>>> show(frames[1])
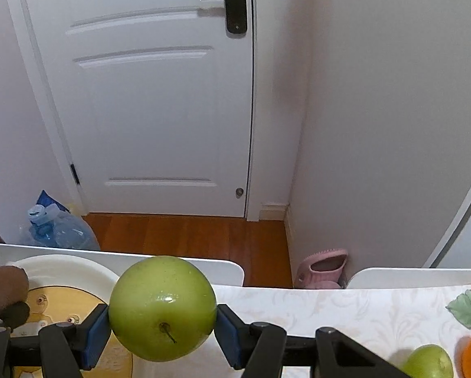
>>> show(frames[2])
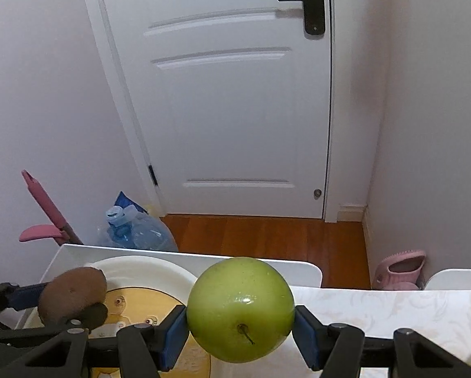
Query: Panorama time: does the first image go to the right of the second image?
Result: yes
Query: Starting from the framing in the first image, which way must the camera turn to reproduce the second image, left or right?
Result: left
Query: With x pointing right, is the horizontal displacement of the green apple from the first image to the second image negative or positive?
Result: positive
